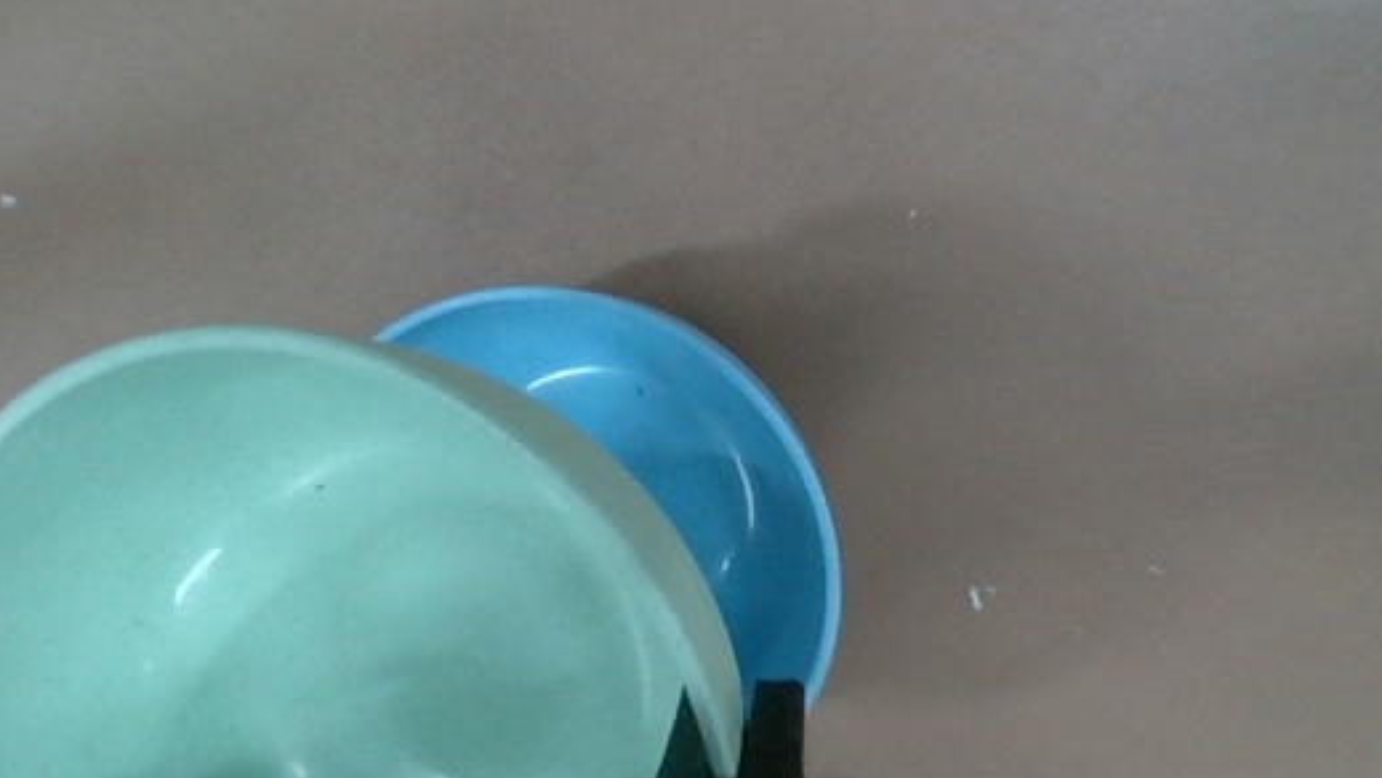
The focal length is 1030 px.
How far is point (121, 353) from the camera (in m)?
0.143
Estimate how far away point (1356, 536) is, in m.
0.258
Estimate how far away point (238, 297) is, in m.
0.284
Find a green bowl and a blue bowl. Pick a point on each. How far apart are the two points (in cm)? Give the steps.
Green bowl: pixel (296, 622), depth ≈ 18.2 cm
Blue bowl: pixel (741, 462), depth ≈ 25.2 cm
Offset in the image plane ≈ 7.7 cm
Depth offset = 25.2 − 18.2 = 7.0 cm
Straight-line distance = √(offset in the image plane² + depth offset²) = √(7.7² + 7.0²) = 10.4 cm
